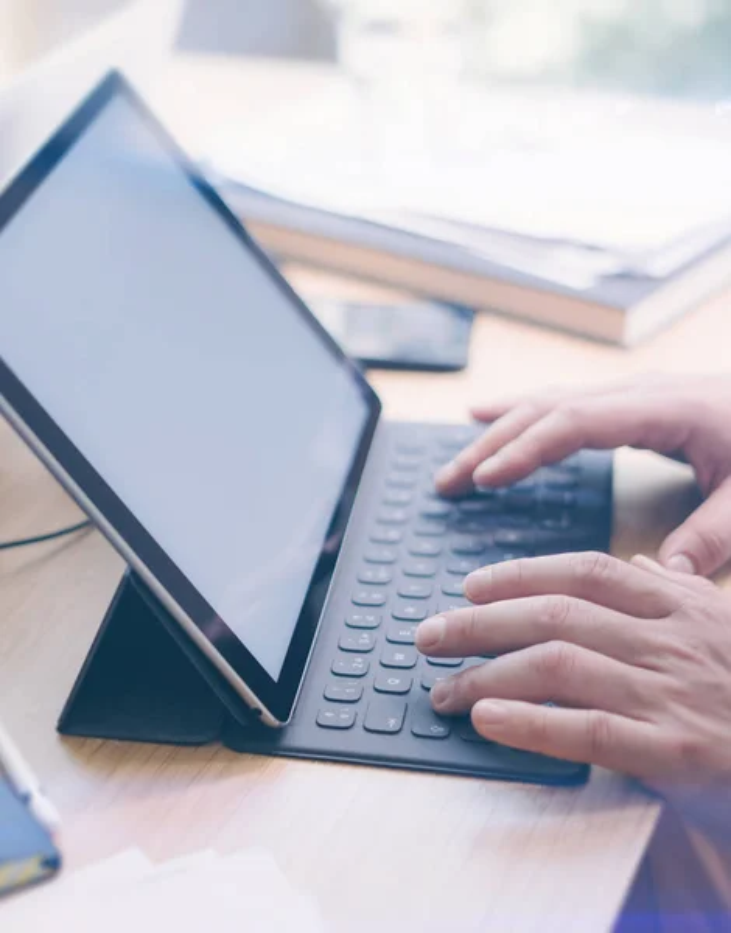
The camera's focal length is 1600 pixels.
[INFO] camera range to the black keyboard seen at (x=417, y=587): 27.1 inches.
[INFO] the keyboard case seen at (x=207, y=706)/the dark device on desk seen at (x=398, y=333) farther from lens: The dark device on desk.
